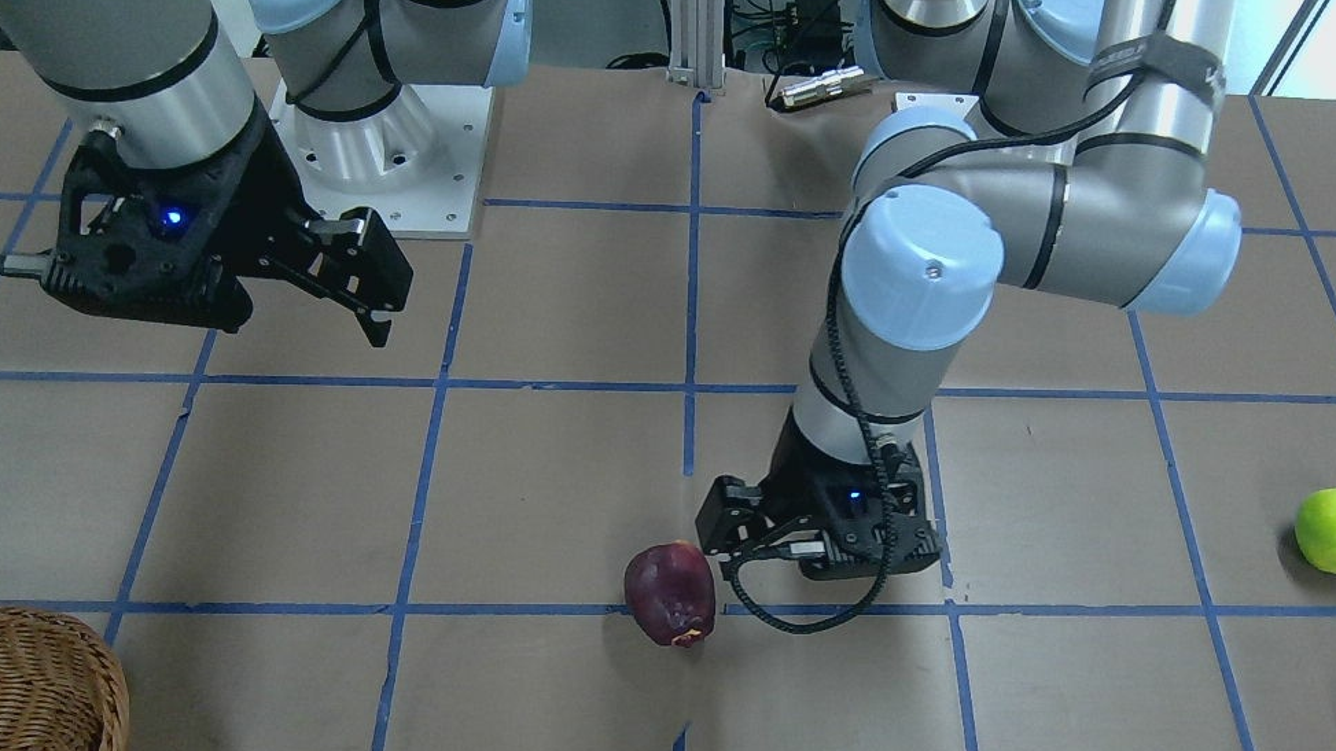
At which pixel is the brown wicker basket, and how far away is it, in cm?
(4, 728), 75.7 cm
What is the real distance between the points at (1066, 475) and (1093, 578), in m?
0.110
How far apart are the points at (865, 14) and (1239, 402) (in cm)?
55.0
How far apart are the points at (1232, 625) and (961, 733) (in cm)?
27.6
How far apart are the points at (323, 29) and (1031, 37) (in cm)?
68.0
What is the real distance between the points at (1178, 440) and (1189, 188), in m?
0.471
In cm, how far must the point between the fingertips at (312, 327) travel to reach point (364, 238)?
12.0
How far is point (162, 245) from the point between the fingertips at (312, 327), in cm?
17.8
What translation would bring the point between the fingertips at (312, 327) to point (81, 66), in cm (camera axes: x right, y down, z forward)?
1.5, -7.0, -22.3
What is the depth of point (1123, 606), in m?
0.873
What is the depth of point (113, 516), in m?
0.868
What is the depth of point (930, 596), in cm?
87.0
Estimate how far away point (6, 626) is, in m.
0.755
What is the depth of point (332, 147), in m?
1.025
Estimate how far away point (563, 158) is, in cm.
112.3
